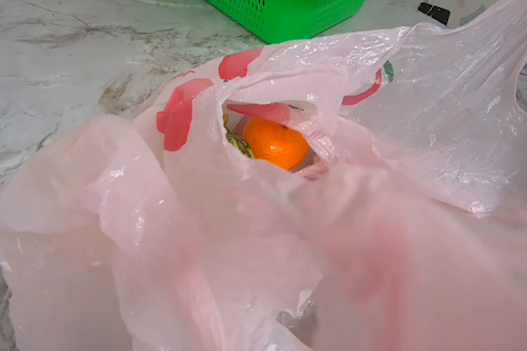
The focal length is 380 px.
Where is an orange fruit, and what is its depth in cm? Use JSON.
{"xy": [277, 145], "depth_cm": 30.3}
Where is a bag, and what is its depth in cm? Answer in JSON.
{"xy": [134, 338], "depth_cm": 14.0}
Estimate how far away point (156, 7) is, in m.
0.52
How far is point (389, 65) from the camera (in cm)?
28.7
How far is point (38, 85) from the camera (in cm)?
40.1
